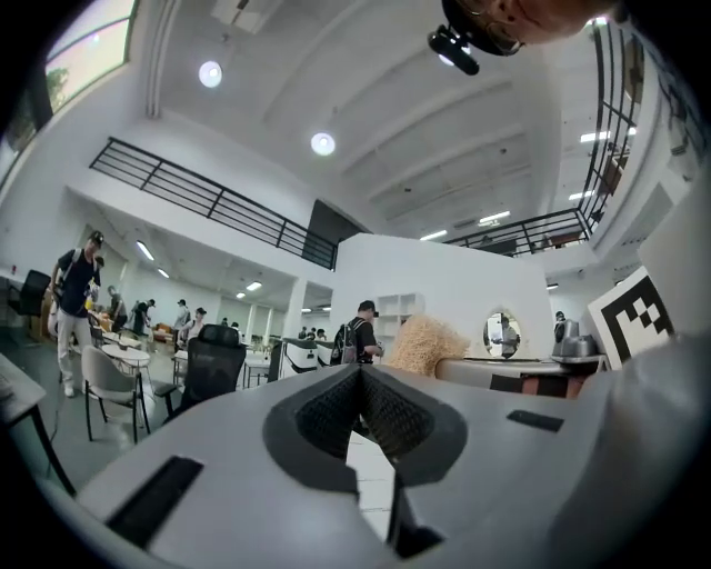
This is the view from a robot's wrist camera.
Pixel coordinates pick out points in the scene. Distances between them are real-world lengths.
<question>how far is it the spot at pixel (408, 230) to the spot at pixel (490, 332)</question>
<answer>About 20.2 feet</answer>
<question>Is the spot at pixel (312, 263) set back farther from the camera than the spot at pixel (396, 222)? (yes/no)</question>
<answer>No</answer>
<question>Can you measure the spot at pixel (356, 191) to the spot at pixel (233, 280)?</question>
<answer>About 15.5 feet</answer>
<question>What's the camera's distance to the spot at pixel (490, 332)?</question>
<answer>About 5.6 feet</answer>
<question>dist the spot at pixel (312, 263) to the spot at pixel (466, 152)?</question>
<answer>About 17.6 feet</answer>
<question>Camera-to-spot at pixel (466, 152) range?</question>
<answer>About 11.9 feet</answer>
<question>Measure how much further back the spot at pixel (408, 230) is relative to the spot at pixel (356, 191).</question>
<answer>About 5.8 feet</answer>
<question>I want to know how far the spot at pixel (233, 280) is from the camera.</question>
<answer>About 13.2 feet</answer>
